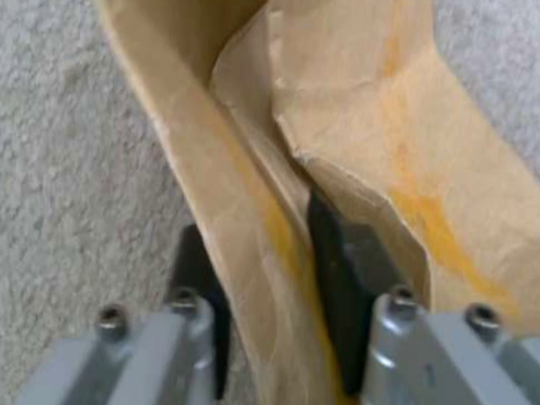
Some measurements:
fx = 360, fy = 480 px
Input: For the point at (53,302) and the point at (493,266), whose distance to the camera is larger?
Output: The point at (493,266) is farther.
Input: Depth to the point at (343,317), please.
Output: It's 9.8 centimeters away.
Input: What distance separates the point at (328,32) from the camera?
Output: It's about 14.5 centimeters away.
